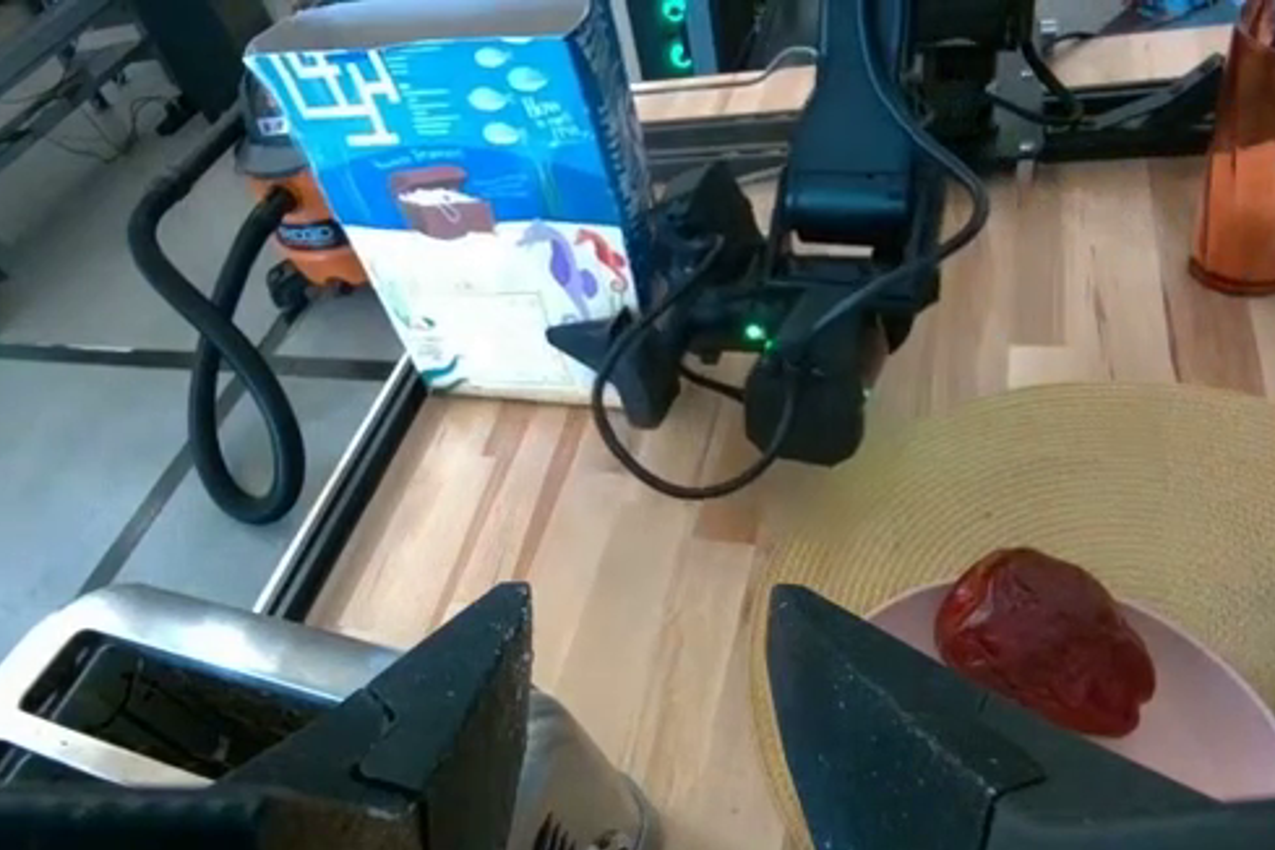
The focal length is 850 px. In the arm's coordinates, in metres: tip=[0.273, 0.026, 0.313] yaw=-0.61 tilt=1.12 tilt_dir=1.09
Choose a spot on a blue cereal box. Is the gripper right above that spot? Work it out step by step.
Blue cereal box: at (454, 100)
Spot straight below the gripper: below the picture
Gap right in the picture ≈ -0.106 m
Gap up in the picture ≈ 0.399 m
Picture right, in the arm's axes = (cos(yaw), sin(yaw)) = (cos(-0.61), sin(-0.61)) = (0.820, -0.573)
Picture up, in the arm's axes = (-sin(yaw), cos(yaw)) = (0.573, 0.820)
Move = gap right × picture right + gap up × picture up = -0.106 × (0.820, -0.573) + 0.399 × (0.573, 0.820) = (0.142, 0.388) m
Target = tip + move = (0.273, 0.026) + (0.142, 0.388) = (0.415, 0.414) m
Distance to move = √(0.142² + 0.388²) = 0.413 m
Lined up (within 0.02 m)? 0.413 ≥ 0.02, so no
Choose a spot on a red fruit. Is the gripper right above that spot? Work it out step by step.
Red fruit: at (1033, 634)
Spot straight below the gripper: below the picture
Gap right in the picture ≈ 0.116 m
Gap up in the picture ≈ 0.132 m
Picture right, in the arm's axes = (cos(yaw), sin(yaw)) = (cos(-0.61), sin(-0.61)) = (0.820, -0.573)
Picture up, in the arm's axes = (-sin(yaw), cos(yaw)) = (0.573, 0.820)
Move = gap right × picture right + gap up × picture up = 0.116 × (0.820, -0.573) + 0.132 × (0.573, 0.820) = (0.171, 0.042) m
Target = tip + move = (0.273, 0.026) + (0.171, 0.042) = (0.444, 0.068) m
Distance to move = √(0.171² + 0.042²) = 0.176 m
Lined up (within 0.02 m)? 0.176 ≥ 0.02, so no
